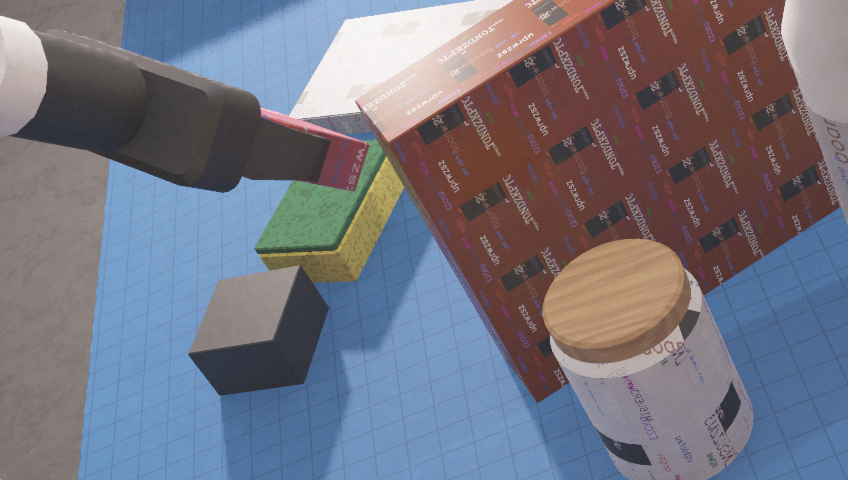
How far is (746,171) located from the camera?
0.854m

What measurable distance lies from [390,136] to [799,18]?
0.672 ft

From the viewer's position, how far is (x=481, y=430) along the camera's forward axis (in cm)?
88.7

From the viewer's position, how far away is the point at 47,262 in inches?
111.05

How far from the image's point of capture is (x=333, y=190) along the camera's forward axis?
3.477ft

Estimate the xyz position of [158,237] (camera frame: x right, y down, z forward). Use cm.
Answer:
(-20.4, -0.2, 118.3)

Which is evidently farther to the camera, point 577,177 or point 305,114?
point 305,114

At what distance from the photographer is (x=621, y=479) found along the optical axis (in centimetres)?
81.7

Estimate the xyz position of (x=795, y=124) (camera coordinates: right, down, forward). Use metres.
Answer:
(0.205, -0.064, 0.851)

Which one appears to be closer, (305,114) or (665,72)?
(665,72)

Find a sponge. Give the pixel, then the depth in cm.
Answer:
[332, 223], 103.2 cm

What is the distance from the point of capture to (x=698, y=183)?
84.6 centimetres

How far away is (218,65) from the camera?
52.84 inches

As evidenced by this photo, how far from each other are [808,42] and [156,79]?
0.297m

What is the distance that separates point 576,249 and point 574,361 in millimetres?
103

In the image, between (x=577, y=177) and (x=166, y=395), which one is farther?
(x=166, y=395)

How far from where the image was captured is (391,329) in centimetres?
98.6

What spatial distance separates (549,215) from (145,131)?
0.752 ft
